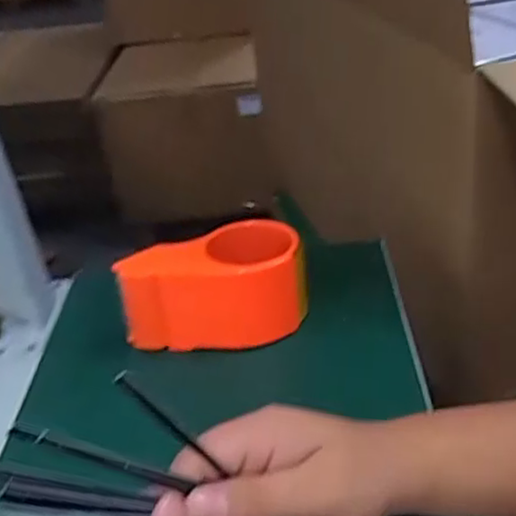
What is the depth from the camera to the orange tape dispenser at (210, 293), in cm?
52.8
